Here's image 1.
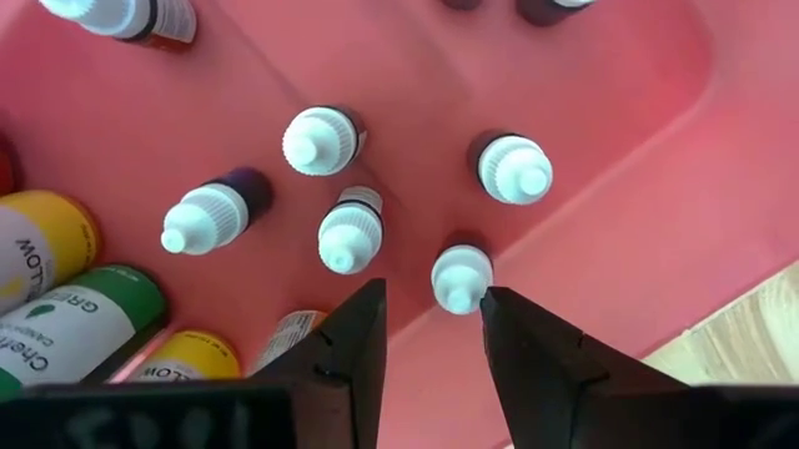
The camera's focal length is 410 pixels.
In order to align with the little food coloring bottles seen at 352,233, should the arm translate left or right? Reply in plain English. Should be left.
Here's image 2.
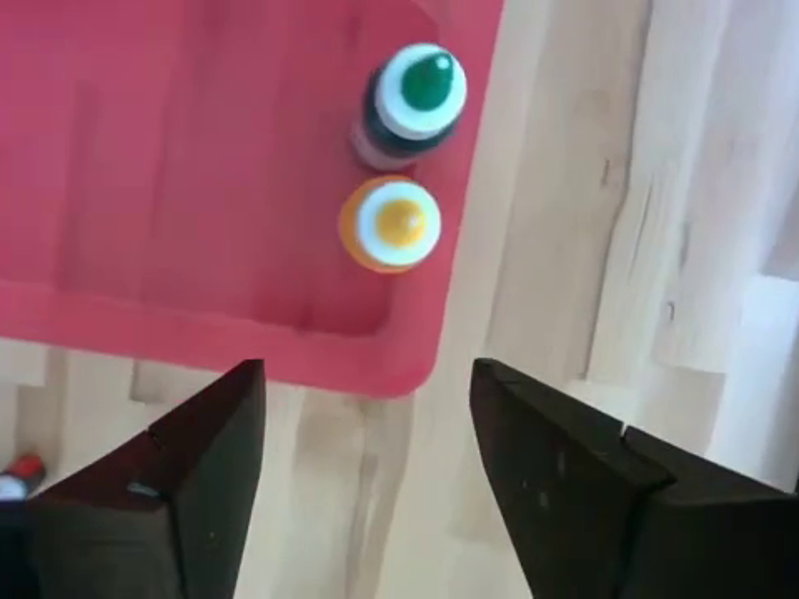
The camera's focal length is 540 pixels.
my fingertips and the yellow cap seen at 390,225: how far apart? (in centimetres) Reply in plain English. Close to 7.4 centimetres.
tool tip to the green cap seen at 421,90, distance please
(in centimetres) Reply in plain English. About 9.9 centimetres from the green cap seen at 421,90.
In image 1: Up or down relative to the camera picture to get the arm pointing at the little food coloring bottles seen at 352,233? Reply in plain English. Move up in the image.
